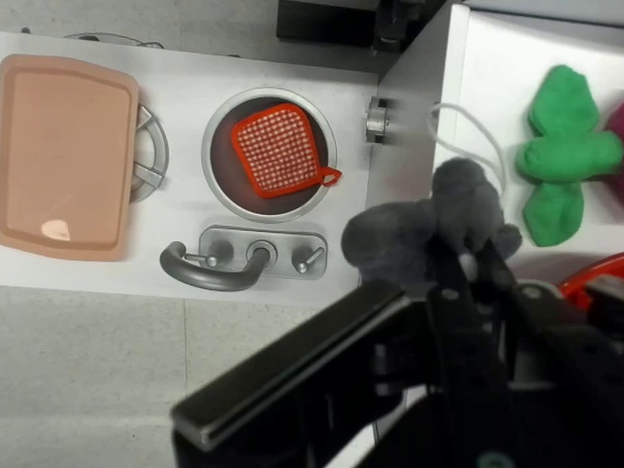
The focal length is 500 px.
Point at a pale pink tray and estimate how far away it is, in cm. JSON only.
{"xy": [65, 157], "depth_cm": 57.3}
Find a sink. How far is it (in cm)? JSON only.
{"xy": [224, 178], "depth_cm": 62.1}
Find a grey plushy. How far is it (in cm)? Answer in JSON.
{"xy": [388, 240], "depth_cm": 16.2}
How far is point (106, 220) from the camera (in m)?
0.59
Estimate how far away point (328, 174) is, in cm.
61.6
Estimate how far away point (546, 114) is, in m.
0.24
